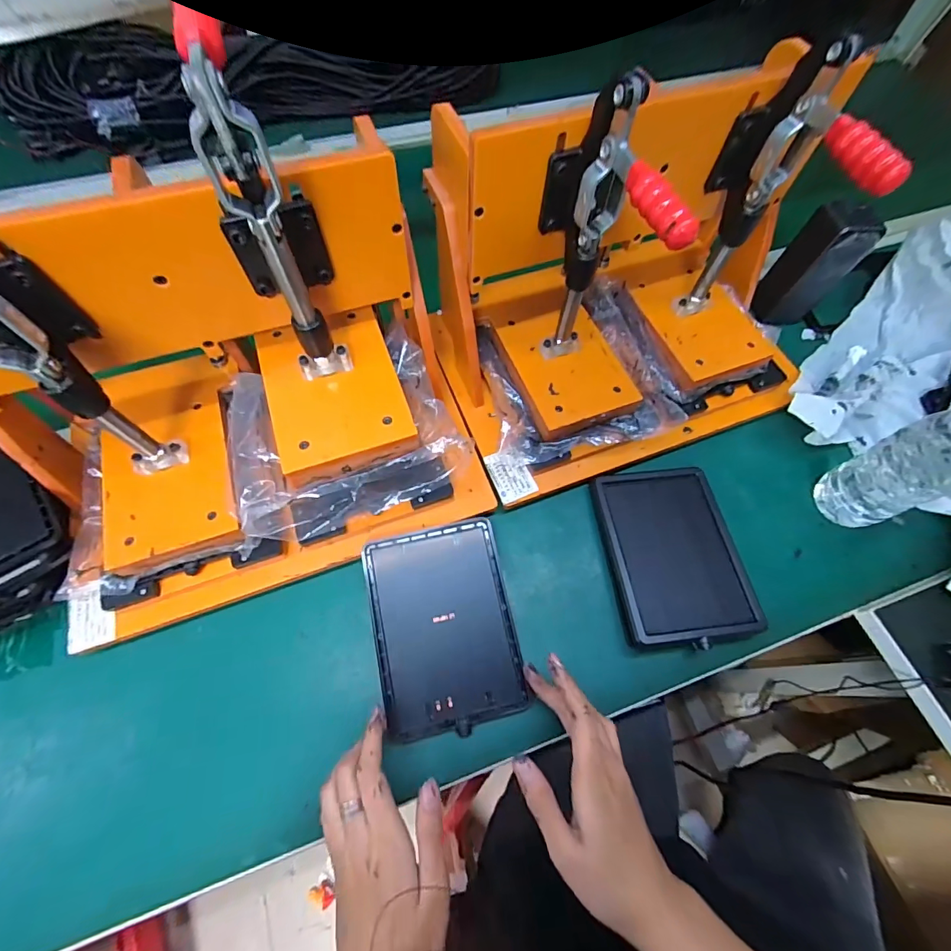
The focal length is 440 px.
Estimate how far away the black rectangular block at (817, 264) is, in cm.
50.2
